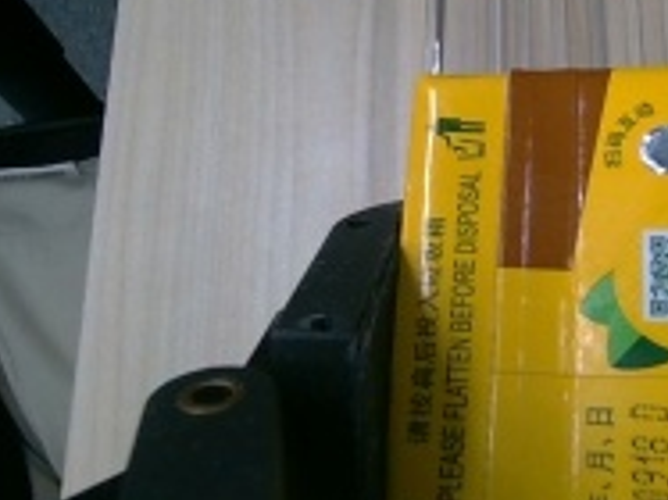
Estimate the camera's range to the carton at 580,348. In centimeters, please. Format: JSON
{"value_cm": 7}
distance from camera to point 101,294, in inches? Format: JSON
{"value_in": 9}
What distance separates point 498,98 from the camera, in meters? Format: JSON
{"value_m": 0.07}
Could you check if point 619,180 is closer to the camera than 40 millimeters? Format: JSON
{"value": false}
